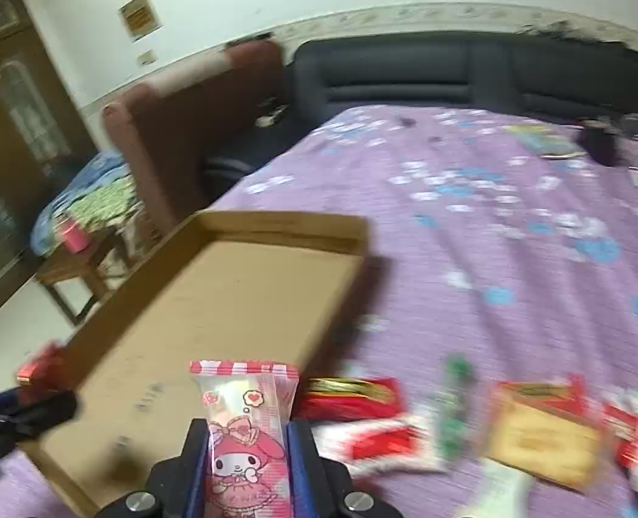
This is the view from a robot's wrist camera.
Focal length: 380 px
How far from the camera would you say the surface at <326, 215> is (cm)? 34.0 cm
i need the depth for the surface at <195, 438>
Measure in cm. 9.4 cm
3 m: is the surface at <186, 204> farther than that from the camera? No
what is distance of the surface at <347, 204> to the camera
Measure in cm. 42.3 cm
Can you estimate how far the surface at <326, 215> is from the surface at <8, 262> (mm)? 3077 mm
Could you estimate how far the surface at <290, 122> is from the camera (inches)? 63.0 in
